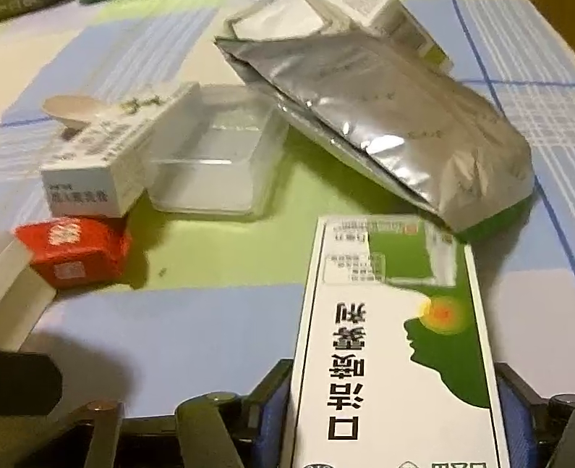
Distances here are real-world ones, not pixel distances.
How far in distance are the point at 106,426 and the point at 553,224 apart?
0.716 ft

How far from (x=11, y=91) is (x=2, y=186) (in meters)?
0.15

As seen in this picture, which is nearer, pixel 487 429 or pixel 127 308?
pixel 487 429

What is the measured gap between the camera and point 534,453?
8.9 centimetres

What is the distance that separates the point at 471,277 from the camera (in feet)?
0.51

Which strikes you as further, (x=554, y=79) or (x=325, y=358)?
(x=554, y=79)

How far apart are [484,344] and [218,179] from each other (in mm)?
161

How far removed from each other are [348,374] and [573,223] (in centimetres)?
16.3

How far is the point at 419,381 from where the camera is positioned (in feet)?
0.41

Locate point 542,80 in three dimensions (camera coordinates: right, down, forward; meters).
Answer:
(0.174, -0.109, 0.336)

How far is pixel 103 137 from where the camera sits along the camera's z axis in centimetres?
25.4

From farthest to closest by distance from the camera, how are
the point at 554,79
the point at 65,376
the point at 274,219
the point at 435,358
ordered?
1. the point at 554,79
2. the point at 274,219
3. the point at 65,376
4. the point at 435,358

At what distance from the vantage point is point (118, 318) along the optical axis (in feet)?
0.73

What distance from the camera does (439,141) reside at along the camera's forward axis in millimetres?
209

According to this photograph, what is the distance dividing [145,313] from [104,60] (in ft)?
0.97

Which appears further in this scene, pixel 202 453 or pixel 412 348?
pixel 412 348

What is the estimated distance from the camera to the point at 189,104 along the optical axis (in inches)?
12.27

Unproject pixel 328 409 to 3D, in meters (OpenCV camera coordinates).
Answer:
(0.009, 0.040, 0.120)

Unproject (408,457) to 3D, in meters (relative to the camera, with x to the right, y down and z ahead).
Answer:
(0.024, 0.048, 0.106)

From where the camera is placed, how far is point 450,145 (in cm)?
20.9

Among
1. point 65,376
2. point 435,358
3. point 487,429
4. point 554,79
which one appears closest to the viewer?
point 487,429

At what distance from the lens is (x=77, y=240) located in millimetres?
227

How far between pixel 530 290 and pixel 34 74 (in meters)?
0.44
